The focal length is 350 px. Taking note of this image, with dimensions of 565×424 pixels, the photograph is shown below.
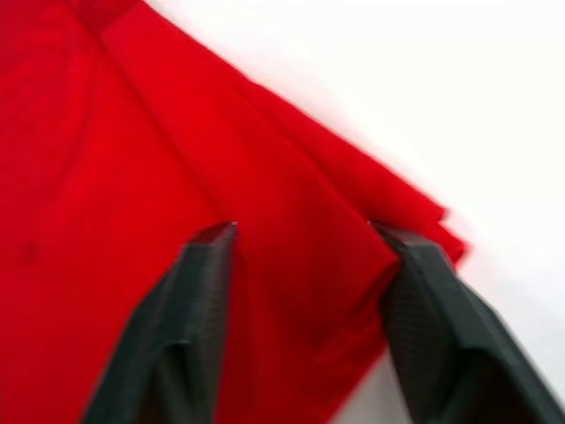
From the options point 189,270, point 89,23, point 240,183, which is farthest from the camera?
point 89,23

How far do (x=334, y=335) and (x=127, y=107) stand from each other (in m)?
0.124

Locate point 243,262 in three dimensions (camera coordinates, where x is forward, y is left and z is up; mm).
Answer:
(97, 11, -15)

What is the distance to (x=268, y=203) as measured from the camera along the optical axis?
10.1cm

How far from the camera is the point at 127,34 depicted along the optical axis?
0.156 meters

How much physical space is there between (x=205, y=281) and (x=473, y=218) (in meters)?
0.075

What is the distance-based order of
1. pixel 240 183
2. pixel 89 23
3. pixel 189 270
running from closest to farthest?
pixel 189 270 → pixel 240 183 → pixel 89 23

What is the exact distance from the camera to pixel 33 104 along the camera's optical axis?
0.155m

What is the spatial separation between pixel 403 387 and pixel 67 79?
0.180 m

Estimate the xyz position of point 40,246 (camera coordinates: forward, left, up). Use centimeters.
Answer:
(12.2, 8.7, -1.3)

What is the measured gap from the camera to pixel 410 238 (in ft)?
0.245

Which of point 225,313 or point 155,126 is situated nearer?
point 225,313

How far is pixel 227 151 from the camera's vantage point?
0.376 feet

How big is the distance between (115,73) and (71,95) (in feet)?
0.071

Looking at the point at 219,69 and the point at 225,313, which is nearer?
the point at 225,313

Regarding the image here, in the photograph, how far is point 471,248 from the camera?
9.2 centimetres

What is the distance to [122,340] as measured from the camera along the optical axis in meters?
0.060

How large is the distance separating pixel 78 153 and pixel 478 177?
0.477ft

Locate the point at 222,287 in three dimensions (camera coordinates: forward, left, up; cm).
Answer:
(7.4, 1.3, -1.7)

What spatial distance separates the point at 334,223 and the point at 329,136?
31mm

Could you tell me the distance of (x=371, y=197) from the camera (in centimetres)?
9.2

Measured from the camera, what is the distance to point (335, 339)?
8.0 cm
